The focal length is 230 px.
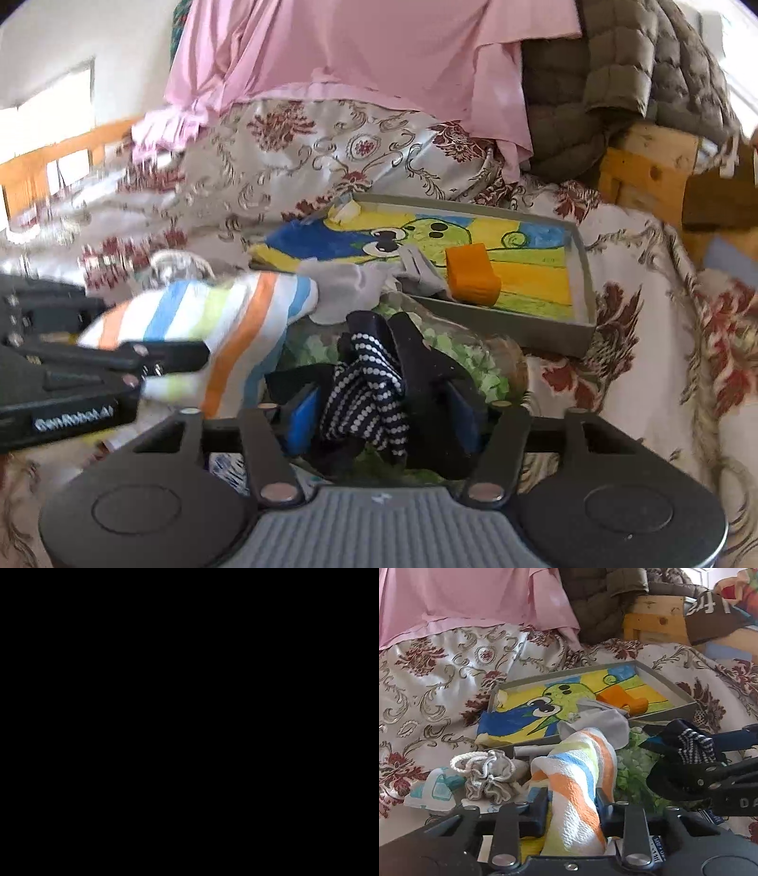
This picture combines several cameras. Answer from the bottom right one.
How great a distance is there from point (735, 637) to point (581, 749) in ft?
1.72

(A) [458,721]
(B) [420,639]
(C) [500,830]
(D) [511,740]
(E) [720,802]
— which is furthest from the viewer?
(B) [420,639]

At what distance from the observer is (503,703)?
0.49m

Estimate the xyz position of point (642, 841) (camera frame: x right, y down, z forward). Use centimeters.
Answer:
(2.5, 3.9, 6.6)

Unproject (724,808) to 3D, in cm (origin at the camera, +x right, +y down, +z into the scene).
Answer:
(8.8, 4.7, 10.1)

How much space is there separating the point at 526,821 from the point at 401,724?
437mm

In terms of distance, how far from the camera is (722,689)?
328mm

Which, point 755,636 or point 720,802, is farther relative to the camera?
point 755,636

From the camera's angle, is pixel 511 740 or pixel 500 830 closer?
pixel 500 830

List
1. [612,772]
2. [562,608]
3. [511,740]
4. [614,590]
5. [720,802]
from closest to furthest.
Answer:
[720,802], [612,772], [511,740], [614,590], [562,608]

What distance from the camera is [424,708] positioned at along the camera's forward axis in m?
0.43

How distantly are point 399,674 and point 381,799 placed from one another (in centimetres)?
41.8

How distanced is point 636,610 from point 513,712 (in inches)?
21.67

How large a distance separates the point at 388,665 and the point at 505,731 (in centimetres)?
46.5

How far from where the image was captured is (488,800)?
17.7 centimetres

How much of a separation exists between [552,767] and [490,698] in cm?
36.9

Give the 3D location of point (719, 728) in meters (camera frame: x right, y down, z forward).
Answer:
(0.240, 0.006, 0.310)

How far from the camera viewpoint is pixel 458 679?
1.664 ft

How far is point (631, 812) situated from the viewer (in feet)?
0.29

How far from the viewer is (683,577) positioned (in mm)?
728

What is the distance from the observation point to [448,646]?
57.6cm

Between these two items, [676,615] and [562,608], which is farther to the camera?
[562,608]

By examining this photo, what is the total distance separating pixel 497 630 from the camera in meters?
0.65
